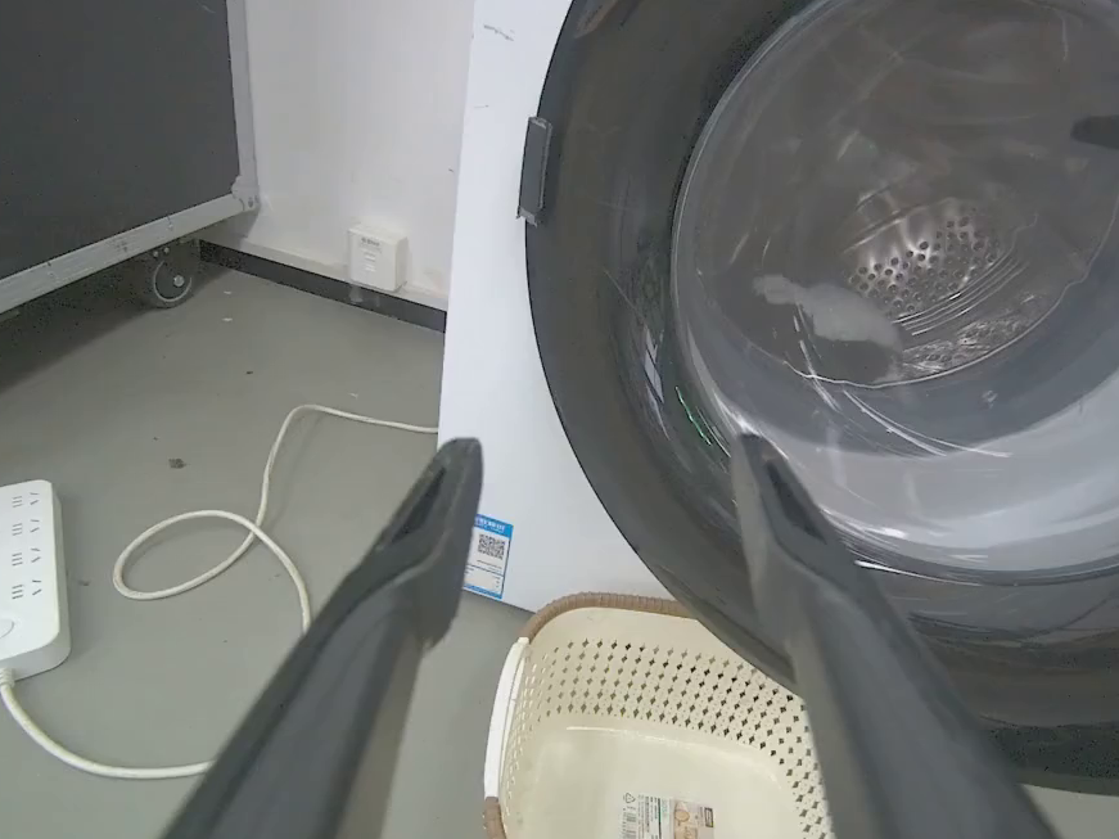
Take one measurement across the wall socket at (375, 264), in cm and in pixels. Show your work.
True size ≈ 11.1 cm
Edges: (374, 288), (379, 225)
Size in the image = √((379 − 374)² + (288 − 225)²) = 63 px
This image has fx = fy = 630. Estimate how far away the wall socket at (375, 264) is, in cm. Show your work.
Depth = focal length × true size / size in the image = 630 × 11.1 / 63 = 111.0 cm
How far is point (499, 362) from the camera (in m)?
0.500
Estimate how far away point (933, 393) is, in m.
0.449
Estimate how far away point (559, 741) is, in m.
0.565
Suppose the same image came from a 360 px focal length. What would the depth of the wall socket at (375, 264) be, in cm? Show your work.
Depth = focal length × true size / size in the image = 360 × 11.1 / 63 = 63.4 cm
